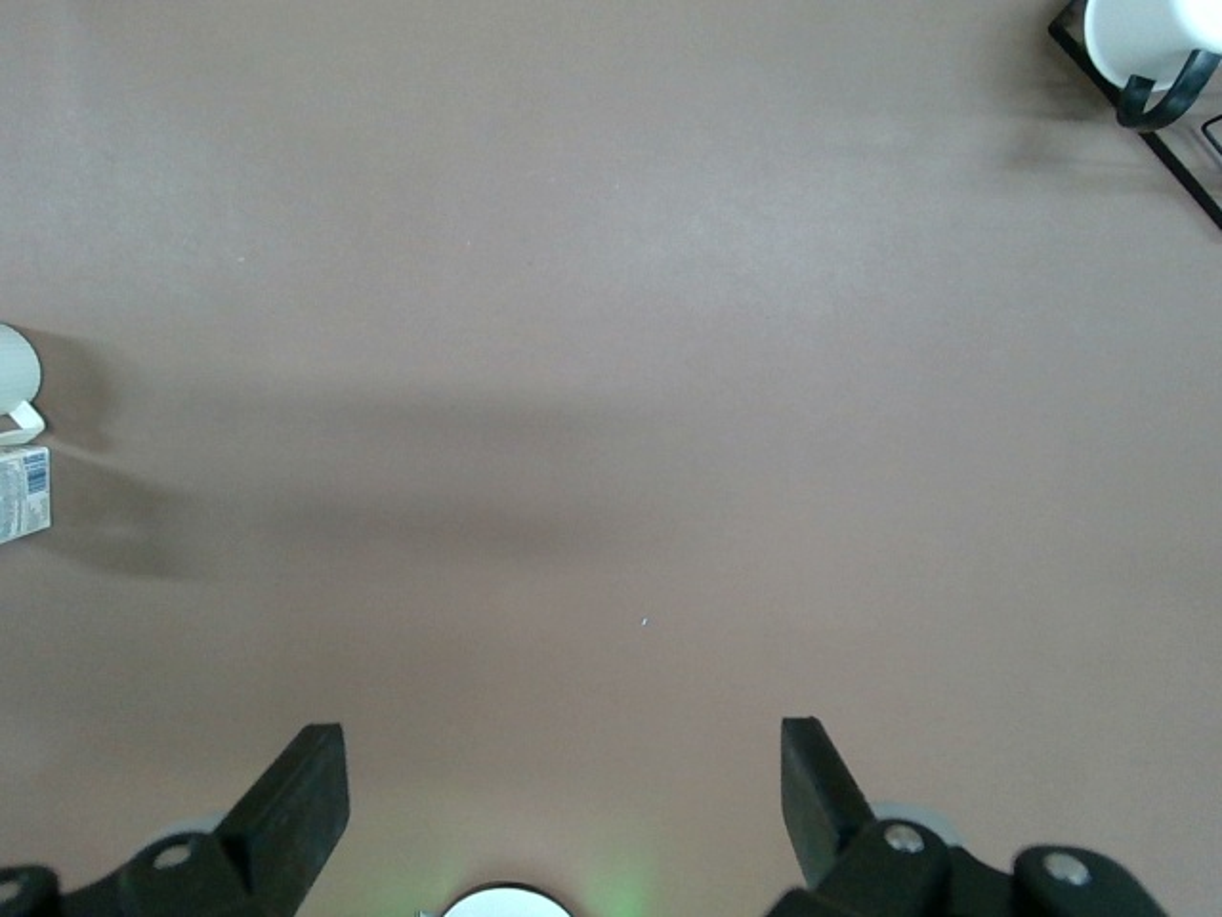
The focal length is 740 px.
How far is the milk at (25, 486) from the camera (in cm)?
63.1
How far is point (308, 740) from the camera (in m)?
0.139
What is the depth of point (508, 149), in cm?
56.0
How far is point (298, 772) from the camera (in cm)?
12.7
